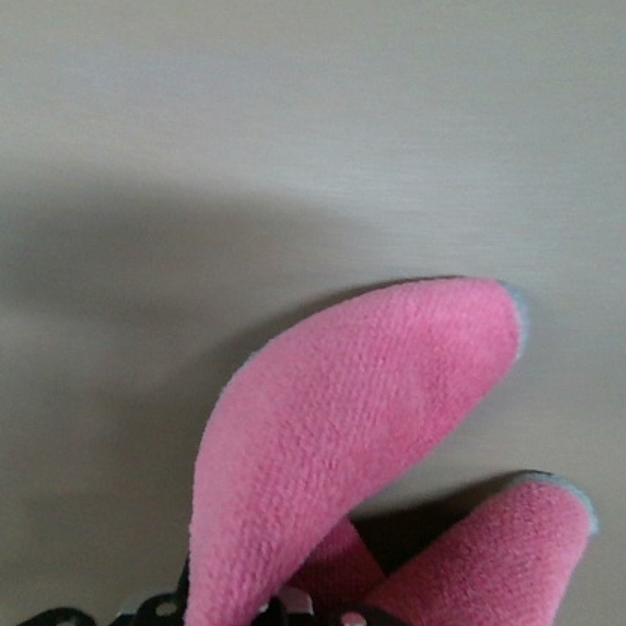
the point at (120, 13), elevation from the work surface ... 0.0 inches
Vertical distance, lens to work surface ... 6.2 inches
